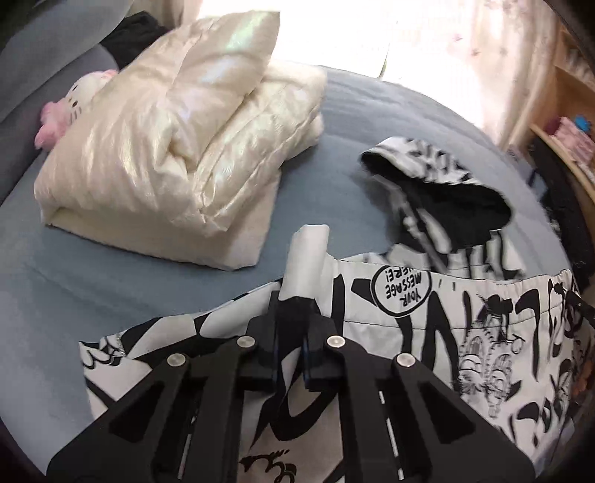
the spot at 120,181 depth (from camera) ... 11.5 centimetres
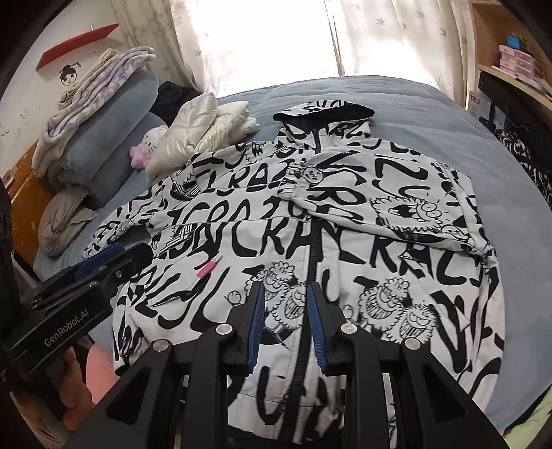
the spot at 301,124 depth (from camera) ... 66.2 centimetres
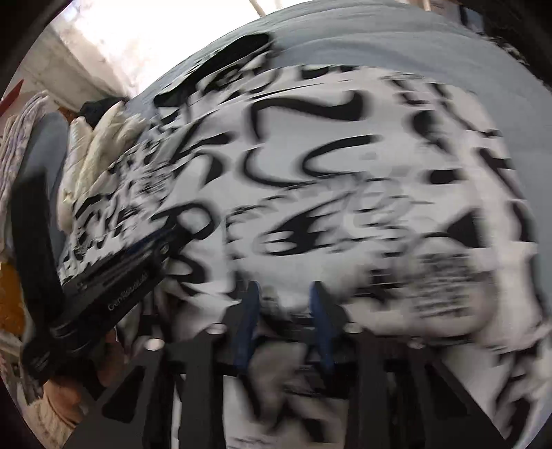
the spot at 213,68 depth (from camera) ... 32.8 centimetres
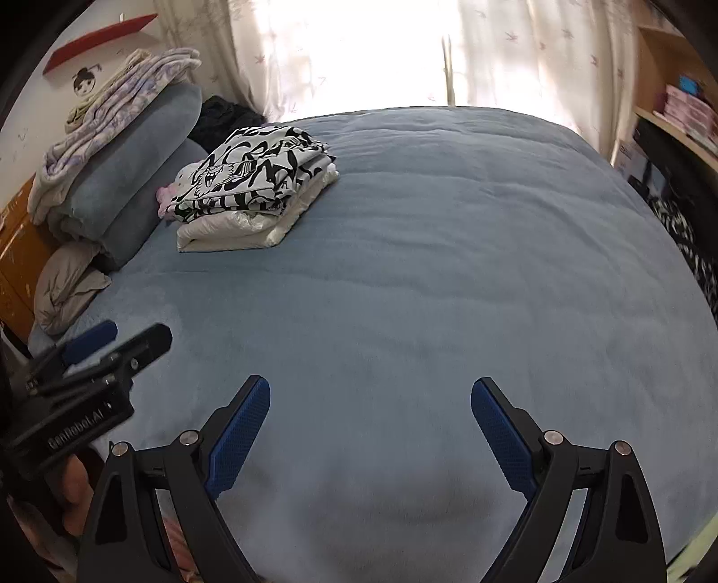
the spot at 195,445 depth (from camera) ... 6.2 centimetres
